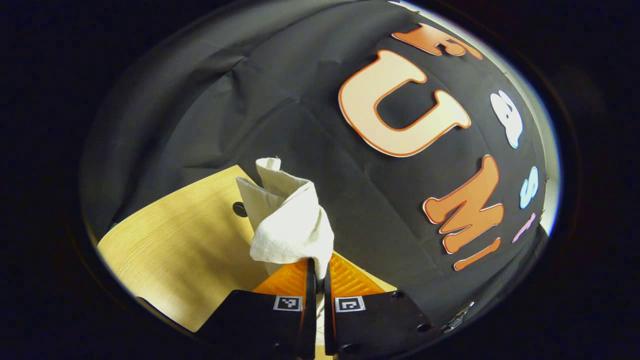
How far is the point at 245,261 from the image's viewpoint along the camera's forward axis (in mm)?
316

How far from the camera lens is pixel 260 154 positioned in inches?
19.61

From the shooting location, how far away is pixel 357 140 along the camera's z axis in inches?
15.01

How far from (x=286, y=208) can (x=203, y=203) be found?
353 millimetres

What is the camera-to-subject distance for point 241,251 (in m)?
0.333

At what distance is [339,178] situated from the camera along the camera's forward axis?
44.1cm

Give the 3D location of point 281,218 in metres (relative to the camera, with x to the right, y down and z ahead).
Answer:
(-0.031, 0.034, 0.125)

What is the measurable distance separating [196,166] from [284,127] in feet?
1.082

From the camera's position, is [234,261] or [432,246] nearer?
[234,261]

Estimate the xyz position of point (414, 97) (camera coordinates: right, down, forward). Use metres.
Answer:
(0.228, -0.230, 0.281)

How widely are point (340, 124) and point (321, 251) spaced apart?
35.5cm

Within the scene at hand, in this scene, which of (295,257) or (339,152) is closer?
(295,257)

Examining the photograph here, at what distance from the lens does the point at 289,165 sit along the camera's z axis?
48.4 cm

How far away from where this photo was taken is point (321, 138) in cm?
41.1

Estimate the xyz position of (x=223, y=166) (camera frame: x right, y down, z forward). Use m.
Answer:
(-0.350, -0.066, 0.509)

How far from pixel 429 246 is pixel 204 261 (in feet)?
2.263

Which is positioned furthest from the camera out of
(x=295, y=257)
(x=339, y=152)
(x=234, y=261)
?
(x=339, y=152)

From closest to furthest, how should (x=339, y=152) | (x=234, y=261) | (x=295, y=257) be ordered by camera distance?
1. (x=295, y=257)
2. (x=234, y=261)
3. (x=339, y=152)

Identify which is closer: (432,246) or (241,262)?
(241,262)

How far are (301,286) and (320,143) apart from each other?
391 millimetres

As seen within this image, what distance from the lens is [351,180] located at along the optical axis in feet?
1.416

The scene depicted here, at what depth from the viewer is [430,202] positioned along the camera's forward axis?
37.6cm

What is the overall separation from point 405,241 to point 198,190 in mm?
672
